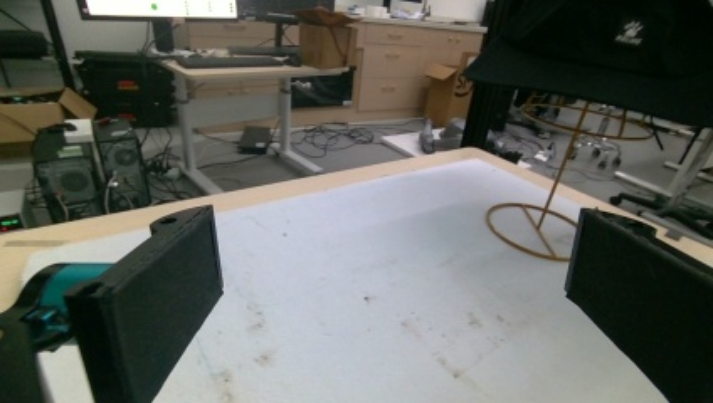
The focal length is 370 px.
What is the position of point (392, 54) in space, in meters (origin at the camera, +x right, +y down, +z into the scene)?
(0.331, -1.286, 3.203)

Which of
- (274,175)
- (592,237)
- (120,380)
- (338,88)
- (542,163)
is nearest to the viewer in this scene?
(120,380)

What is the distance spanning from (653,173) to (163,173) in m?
3.51

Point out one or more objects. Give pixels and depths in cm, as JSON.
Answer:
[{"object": "hat", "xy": [606, 51], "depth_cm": 40.9}, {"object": "stand", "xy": [538, 219], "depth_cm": 61.1}]

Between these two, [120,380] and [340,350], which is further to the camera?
[340,350]

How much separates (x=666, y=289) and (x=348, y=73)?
3271 millimetres

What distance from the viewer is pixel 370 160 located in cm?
251.4

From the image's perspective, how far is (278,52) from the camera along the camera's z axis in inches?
76.23

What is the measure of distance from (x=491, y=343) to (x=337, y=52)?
1.71 metres

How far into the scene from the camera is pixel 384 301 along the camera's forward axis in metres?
0.40

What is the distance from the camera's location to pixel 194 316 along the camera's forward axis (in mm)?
79

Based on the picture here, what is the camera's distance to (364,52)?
3.08m

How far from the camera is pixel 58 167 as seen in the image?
1.31 meters

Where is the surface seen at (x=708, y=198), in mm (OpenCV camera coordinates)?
(2333, -8, 2385)

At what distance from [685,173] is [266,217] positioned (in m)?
2.58

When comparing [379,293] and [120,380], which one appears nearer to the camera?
[120,380]

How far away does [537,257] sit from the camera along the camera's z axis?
1.657 feet

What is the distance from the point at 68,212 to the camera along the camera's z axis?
1373mm
